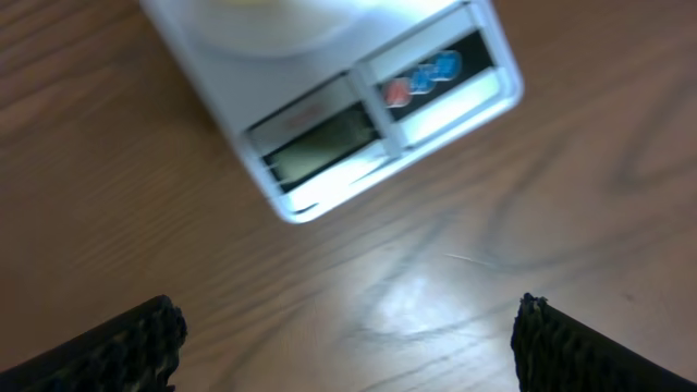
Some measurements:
gripper approach offset of the scale at <338, 109>	123 millimeters
Wrist camera up/down from the tool axis toward the scale at <338, 109>	up
hand lateral shift for the scale at <338, 109>	left by 7 millimeters
